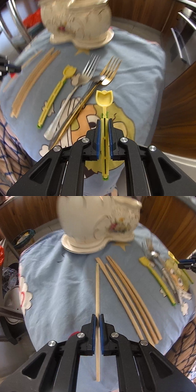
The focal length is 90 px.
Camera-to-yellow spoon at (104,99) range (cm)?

Approximately 13.6 cm

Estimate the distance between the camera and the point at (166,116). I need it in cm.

Approximately 42.0 cm

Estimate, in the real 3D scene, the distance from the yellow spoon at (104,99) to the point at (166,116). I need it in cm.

Approximately 48.6 cm

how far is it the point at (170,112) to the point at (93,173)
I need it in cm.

Approximately 49.6 cm

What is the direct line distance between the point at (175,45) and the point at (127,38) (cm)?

Approximately 66.0 cm

